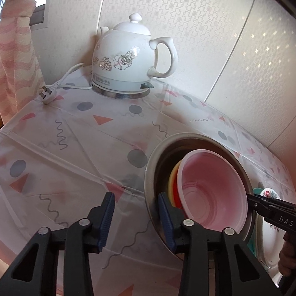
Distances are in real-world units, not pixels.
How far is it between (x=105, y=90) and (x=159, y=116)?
5.20 inches

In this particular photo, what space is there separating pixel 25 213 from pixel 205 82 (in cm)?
51.2

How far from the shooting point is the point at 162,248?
0.135 meters

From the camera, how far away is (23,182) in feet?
0.415

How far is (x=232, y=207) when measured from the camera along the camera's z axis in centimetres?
15.3

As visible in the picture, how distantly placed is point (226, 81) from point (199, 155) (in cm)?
34.3

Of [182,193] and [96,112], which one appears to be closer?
[182,193]

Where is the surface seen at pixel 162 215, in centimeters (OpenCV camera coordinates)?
(1.2, 4.9, 9.4)

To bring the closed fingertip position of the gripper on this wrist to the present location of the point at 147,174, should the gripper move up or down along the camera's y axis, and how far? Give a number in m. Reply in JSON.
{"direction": "up", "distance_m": 0.020}

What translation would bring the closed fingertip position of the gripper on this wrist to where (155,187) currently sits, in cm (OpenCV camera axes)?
(1.9, -0.7, 0.5)

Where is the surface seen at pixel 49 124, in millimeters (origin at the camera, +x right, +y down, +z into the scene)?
(-167, -43, 195)

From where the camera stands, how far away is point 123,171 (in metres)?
0.184

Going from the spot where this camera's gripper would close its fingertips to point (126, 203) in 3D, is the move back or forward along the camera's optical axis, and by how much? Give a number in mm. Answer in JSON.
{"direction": "forward", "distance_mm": 31}

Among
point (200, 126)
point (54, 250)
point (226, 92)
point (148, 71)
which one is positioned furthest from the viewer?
point (226, 92)

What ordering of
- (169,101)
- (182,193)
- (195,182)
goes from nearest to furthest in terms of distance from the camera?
(182,193), (195,182), (169,101)

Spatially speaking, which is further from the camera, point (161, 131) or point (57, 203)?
point (161, 131)

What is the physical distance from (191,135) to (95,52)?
26.1cm

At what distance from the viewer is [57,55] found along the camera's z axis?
0.355m

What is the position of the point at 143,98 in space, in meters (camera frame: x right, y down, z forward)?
(-0.008, -0.117, 0.315)

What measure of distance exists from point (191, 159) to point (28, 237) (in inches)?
8.58

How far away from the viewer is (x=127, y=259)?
11.6cm

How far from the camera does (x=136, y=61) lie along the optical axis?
0.235m

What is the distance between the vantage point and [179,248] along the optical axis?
62 millimetres

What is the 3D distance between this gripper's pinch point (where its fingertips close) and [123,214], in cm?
4.2

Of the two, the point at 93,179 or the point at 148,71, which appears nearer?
the point at 93,179

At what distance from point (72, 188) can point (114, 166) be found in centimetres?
6.4

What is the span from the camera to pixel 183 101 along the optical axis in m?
0.365
